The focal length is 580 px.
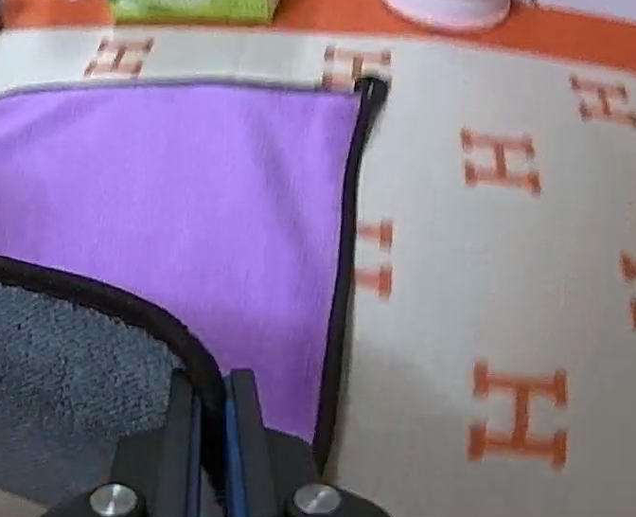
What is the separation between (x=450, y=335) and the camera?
0.265m

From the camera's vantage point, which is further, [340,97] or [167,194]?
[340,97]

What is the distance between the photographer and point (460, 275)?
11.16 inches

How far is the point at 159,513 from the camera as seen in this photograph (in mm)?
74

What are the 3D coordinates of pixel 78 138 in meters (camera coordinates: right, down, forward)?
(-0.149, -0.075, 0.335)

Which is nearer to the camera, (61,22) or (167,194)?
(167,194)

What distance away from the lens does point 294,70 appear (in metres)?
0.375

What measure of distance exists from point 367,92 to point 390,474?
23.1cm

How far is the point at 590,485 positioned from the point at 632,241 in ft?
0.457

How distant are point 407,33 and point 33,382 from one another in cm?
36.2

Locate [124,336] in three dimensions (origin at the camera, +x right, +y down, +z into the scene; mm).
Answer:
(-43, 18, 123)

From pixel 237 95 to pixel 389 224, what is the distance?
131 mm

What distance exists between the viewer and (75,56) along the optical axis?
39.9 centimetres

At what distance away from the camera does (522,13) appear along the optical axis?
0.418m

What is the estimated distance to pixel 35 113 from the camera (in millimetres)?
349

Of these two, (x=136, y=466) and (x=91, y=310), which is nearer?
(x=136, y=466)

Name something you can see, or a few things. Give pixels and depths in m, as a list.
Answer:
- towel (170,208): 0.301 m

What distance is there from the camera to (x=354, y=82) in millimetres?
364
